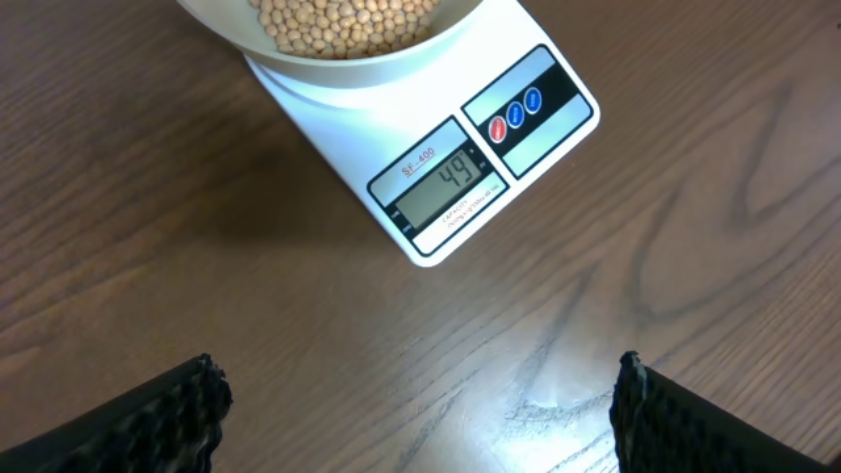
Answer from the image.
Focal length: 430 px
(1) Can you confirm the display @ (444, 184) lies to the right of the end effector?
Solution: Yes.
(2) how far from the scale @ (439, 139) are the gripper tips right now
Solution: 18 cm.
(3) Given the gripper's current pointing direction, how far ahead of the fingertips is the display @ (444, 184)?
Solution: 17 cm.
